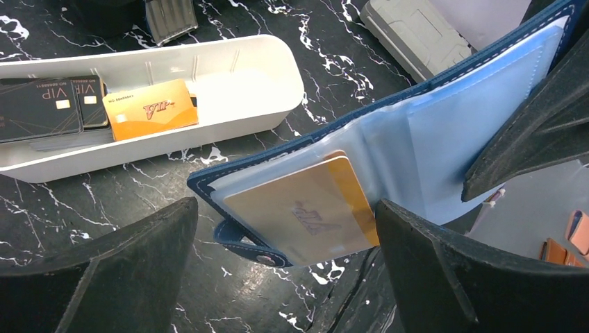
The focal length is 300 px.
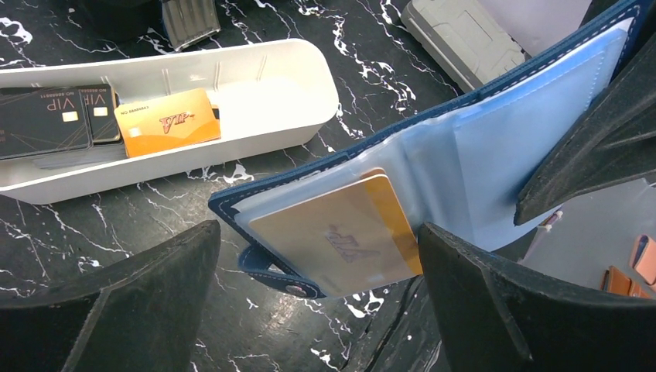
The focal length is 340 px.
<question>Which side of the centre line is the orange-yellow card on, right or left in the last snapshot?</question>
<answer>Left.</answer>
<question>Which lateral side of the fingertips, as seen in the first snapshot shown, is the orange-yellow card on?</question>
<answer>Left.</answer>
